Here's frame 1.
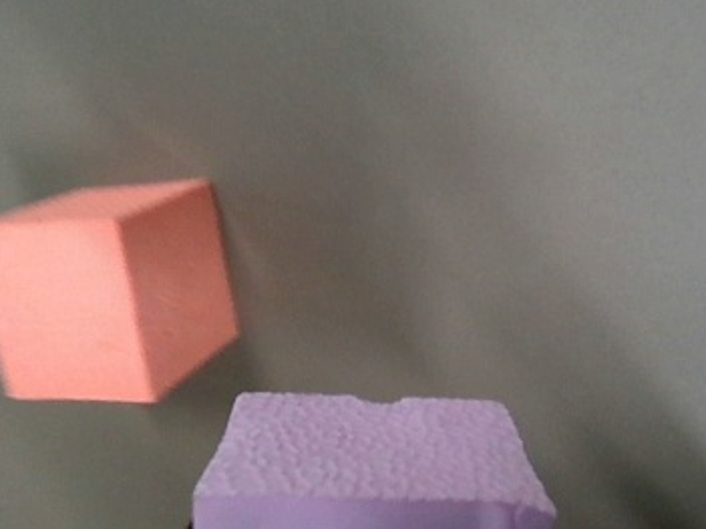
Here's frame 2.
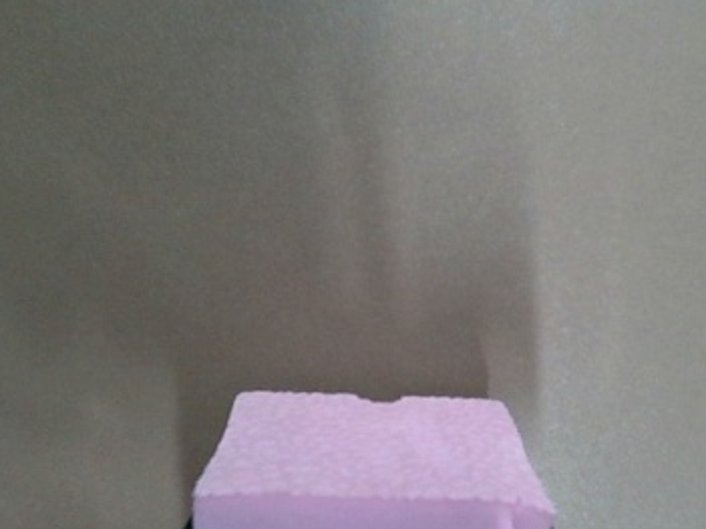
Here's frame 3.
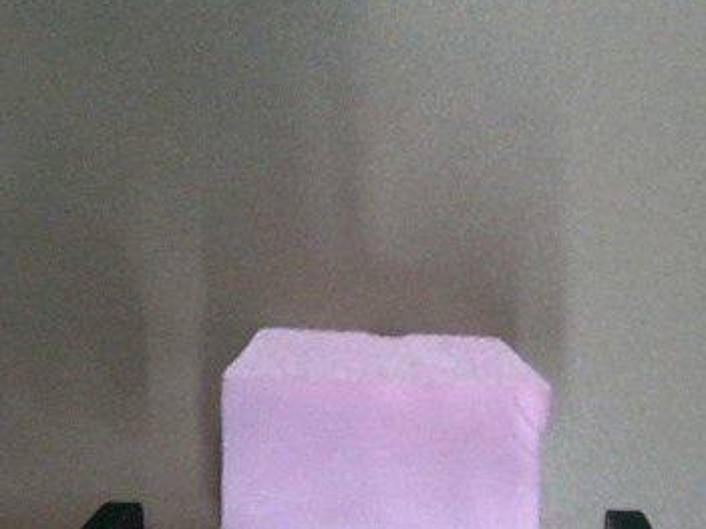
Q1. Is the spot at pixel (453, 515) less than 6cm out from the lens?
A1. Nope.

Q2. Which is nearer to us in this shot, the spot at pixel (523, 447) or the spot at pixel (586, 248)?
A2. spot at pixel (523, 447)

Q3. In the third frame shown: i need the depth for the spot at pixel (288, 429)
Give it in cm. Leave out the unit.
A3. 13.2

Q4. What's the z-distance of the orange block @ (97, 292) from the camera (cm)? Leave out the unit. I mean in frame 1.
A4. 25.5

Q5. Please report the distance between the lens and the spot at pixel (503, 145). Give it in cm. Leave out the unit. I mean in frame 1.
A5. 25.6

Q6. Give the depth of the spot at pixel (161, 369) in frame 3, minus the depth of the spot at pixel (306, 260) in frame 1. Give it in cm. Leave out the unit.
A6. -9.7

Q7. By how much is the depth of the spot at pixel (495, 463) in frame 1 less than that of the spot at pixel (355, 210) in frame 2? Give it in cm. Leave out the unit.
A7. 4.3

